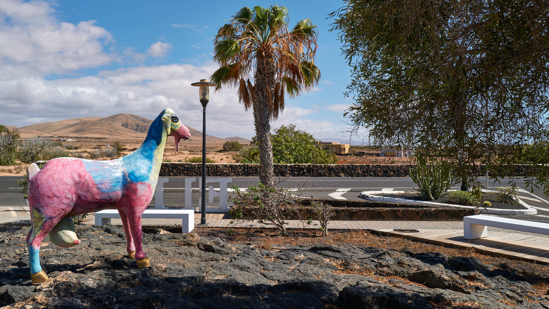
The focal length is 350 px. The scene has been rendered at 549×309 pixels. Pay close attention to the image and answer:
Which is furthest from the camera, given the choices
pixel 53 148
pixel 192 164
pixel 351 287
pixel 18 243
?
pixel 53 148

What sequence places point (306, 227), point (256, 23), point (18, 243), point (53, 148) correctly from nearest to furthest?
point (18, 243) → point (306, 227) → point (256, 23) → point (53, 148)

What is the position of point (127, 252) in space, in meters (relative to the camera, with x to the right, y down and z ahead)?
(-2.16, 1.44, 5.08)

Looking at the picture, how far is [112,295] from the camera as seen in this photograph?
3521 millimetres

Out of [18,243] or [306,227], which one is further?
[306,227]

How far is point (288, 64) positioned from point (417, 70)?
24.5ft

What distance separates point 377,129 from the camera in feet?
12.2

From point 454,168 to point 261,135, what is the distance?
24.4 feet

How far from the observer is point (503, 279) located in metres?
4.61

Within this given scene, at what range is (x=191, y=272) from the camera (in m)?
4.35

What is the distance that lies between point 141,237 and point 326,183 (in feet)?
51.2

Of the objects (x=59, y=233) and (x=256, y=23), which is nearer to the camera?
(x=59, y=233)

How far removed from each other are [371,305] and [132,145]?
7736 cm

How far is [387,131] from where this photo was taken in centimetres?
363

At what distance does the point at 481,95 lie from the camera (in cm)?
316

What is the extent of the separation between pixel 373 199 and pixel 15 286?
38.3 feet

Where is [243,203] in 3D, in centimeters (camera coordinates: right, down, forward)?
(-69, 109, 771)

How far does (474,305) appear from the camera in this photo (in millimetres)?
3533

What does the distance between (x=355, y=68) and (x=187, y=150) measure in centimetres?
6486

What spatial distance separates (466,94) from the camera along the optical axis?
10.3ft

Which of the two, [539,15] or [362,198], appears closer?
[539,15]

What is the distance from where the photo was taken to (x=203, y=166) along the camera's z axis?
896 centimetres

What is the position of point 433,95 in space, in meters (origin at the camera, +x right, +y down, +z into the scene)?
(1.48, -0.55, 3.22)
